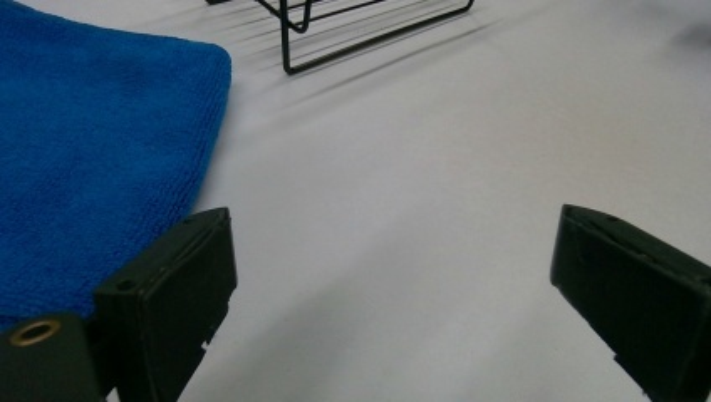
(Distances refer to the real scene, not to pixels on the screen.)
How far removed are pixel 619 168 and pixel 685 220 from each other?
0.043m

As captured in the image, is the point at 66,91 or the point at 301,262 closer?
the point at 301,262

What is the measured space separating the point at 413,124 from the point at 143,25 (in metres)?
0.198

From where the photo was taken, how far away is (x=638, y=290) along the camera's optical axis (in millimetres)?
70

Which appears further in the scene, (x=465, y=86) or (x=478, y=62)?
(x=478, y=62)

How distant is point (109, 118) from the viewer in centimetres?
17.8

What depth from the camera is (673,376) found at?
0.210ft

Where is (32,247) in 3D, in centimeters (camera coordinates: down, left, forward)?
(1.8, 12.5, 13.9)

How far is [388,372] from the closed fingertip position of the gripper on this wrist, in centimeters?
6.1

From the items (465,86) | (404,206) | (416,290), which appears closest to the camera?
(416,290)

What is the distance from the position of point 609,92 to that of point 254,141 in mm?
264

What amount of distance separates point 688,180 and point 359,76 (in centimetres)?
21.7

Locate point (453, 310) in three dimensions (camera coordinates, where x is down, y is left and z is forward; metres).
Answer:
(0.046, -0.041, 0.153)

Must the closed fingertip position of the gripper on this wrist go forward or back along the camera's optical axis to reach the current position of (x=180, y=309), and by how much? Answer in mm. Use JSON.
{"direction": "back", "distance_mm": 44}

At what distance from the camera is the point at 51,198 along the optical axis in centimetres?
15.1

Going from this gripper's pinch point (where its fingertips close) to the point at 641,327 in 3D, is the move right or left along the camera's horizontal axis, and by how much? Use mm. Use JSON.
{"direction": "right", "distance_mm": 45}

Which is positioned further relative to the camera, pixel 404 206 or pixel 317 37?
pixel 317 37

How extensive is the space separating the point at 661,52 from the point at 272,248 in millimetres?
388

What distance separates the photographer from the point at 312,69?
0.244 m

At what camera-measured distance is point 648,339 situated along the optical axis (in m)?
0.068

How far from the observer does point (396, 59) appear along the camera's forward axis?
0.265 m

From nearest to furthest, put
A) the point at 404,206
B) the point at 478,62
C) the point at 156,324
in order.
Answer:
1. the point at 156,324
2. the point at 404,206
3. the point at 478,62

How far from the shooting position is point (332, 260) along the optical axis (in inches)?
6.32

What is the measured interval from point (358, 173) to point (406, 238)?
0.045m

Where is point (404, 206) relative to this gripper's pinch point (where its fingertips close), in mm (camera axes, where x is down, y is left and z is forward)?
(-5, -15, 70)

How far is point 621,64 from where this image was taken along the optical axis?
0.999 feet

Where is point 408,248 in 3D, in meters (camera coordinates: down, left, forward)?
(0.022, -0.024, 0.169)
